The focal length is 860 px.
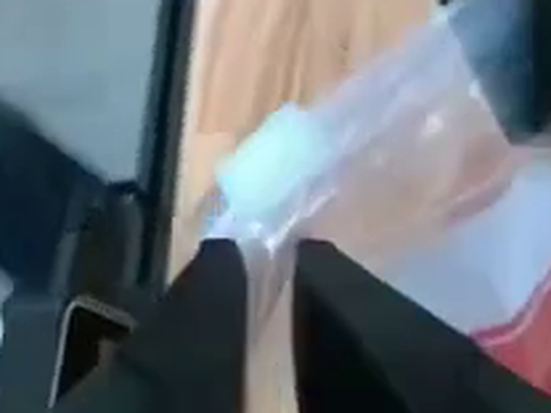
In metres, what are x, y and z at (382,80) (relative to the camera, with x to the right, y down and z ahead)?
(0.015, -0.018, 0.122)

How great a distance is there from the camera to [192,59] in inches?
13.41

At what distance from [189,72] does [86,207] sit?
7.6cm

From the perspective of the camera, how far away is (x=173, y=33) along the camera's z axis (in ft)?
1.152

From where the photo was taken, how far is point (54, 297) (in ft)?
0.868

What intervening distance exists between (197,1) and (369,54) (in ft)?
0.283

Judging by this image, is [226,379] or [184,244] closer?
[226,379]

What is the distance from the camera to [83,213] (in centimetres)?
29.2

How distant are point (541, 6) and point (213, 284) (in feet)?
0.185

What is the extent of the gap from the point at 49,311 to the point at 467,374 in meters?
0.206

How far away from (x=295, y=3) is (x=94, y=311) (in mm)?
141

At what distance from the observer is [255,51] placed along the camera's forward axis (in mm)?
328

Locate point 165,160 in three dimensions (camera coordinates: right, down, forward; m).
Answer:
(-0.043, -0.018, 0.329)

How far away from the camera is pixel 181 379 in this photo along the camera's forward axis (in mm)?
69

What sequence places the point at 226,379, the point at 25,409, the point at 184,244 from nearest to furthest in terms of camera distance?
the point at 226,379, the point at 25,409, the point at 184,244

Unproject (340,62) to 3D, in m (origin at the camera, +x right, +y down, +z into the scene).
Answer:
(0.022, -0.052, 0.308)

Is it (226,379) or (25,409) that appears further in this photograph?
(25,409)

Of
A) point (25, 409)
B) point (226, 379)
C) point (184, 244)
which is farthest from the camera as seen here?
point (184, 244)

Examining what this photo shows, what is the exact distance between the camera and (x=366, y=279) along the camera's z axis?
0.094m

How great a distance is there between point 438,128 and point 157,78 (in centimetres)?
23.7

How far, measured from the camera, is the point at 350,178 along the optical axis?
125 mm

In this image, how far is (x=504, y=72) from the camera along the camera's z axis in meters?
0.117
